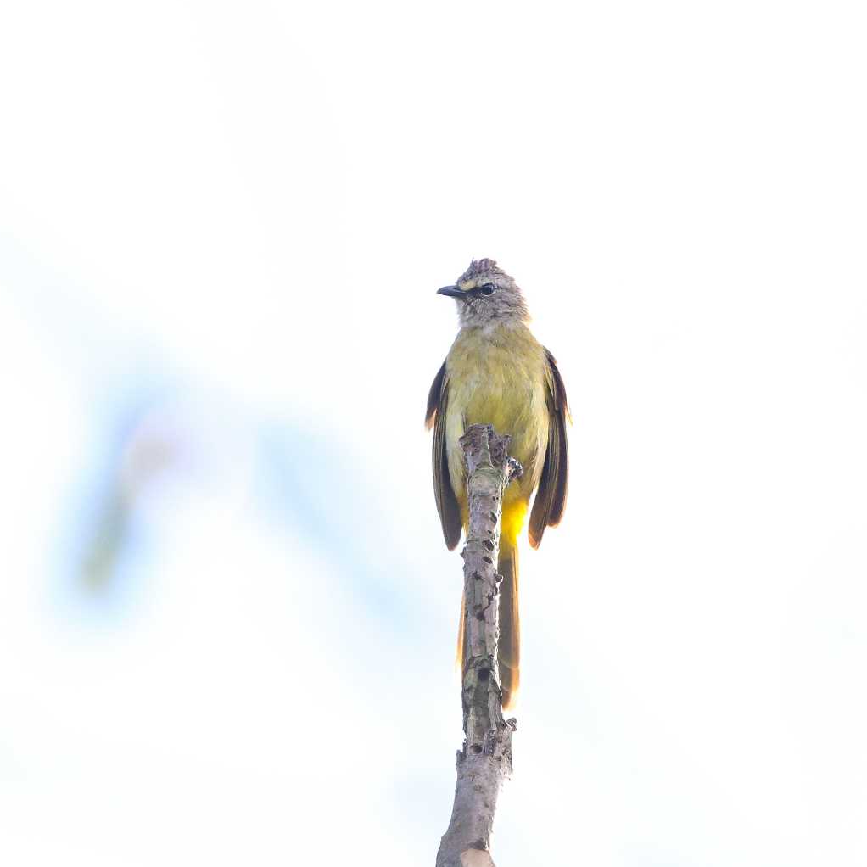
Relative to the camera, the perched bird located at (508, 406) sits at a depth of 38.1 inches.
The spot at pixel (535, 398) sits 38.4 inches from the camera.
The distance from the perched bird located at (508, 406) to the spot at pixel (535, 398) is 0.6 inches.
